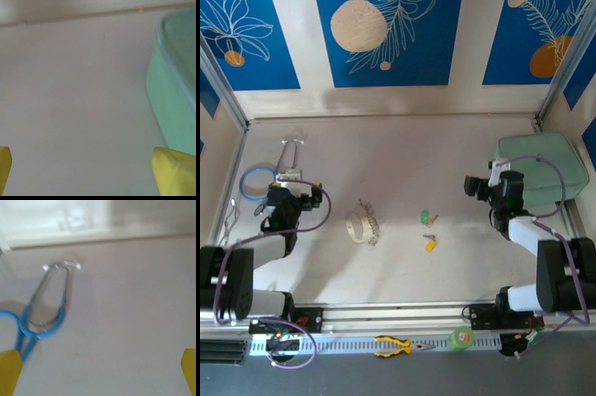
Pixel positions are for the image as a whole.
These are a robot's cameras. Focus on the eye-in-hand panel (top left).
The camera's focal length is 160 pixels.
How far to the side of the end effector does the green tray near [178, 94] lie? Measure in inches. Maybe 3.5 inches to the right.
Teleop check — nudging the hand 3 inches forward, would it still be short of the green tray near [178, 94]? No.
